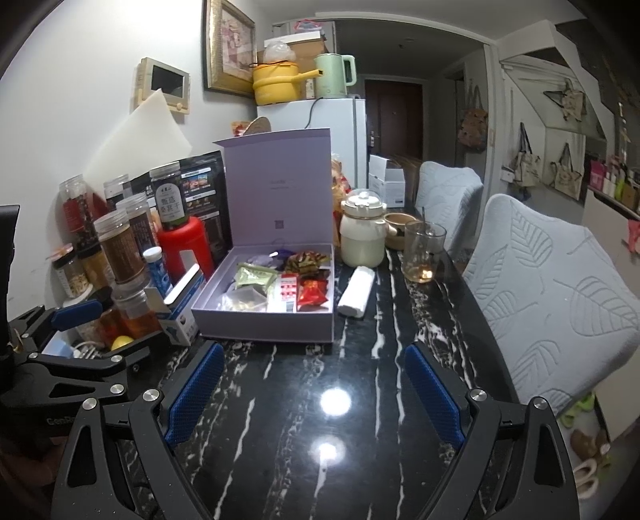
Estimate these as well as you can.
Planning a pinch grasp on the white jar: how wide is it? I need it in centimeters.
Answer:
9.4
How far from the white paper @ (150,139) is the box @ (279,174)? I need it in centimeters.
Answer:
38.1
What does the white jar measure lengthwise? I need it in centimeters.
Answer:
15.8
